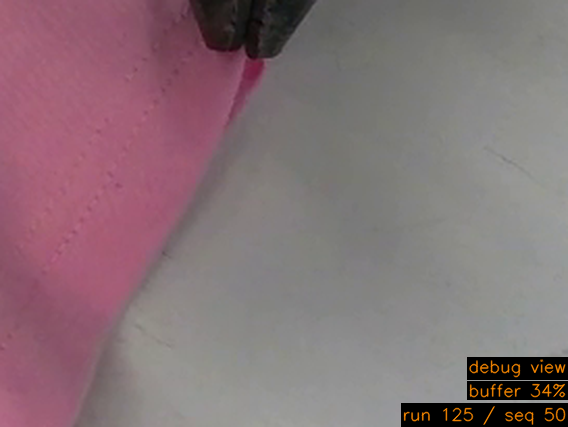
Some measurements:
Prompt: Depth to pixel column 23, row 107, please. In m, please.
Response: 0.144

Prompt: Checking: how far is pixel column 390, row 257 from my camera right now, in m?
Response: 0.157

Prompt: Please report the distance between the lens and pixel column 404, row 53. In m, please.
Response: 0.157

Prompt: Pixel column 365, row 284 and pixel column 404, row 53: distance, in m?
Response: 0.045

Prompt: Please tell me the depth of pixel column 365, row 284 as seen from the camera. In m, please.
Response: 0.156

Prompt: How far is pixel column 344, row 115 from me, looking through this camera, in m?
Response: 0.155

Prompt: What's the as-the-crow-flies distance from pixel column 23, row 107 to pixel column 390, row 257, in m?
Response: 0.073

